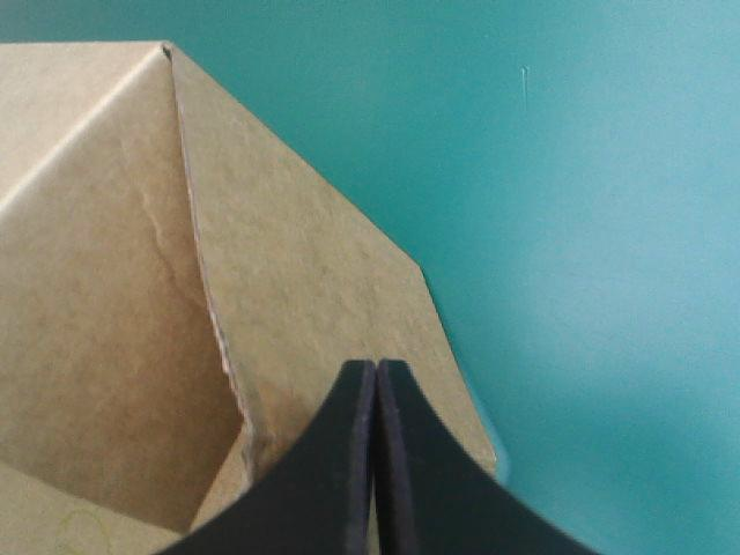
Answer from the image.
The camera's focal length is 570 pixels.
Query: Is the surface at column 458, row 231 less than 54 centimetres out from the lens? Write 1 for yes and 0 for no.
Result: 1
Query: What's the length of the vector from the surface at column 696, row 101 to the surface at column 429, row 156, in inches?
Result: about 5.0 inches
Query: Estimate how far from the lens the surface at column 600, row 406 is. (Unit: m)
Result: about 0.251 metres
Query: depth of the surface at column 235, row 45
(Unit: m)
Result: about 0.396 metres
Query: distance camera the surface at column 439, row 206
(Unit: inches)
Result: about 12.0 inches
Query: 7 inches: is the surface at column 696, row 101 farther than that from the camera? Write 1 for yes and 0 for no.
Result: 1
